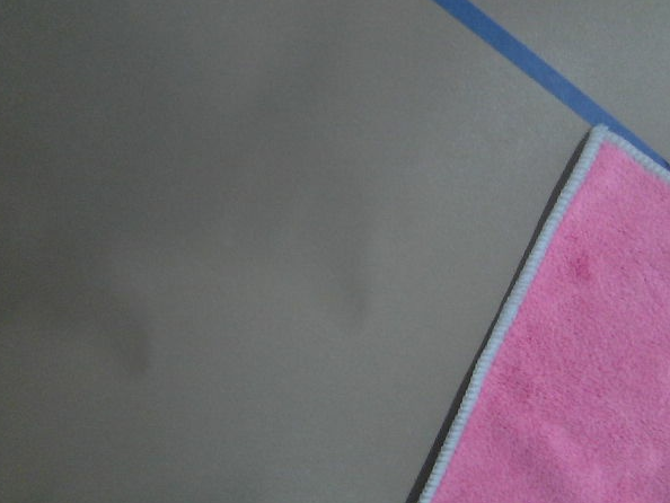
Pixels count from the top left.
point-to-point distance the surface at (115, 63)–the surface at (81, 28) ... 1.7 cm
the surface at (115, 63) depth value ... 19.4 cm
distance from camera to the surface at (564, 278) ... 24.9 cm
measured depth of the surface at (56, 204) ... 19.2 cm
